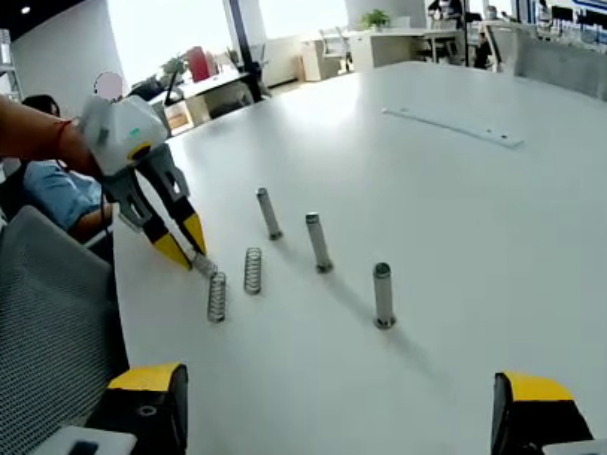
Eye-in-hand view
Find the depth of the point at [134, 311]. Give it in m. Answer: 0.295 metres
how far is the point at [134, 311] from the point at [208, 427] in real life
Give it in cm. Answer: 16.5 centimetres
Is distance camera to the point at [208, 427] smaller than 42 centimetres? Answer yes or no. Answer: Yes
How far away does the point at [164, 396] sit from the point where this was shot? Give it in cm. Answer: 11.4 centimetres
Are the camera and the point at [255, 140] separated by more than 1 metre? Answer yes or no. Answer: No
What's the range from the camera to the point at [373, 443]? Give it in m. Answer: 0.157 metres
